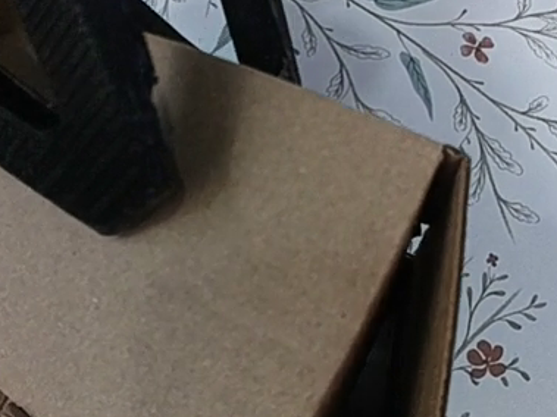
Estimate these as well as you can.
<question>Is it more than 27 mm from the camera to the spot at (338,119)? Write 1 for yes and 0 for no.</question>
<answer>1</answer>
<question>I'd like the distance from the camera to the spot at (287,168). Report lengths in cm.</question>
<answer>6.3 cm</answer>
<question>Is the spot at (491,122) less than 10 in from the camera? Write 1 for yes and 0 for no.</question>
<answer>1</answer>
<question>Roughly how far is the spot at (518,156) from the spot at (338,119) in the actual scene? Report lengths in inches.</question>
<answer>4.8 in</answer>
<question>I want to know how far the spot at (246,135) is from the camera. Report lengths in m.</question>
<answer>0.065 m</answer>
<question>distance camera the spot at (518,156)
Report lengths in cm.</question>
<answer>15.9 cm</answer>
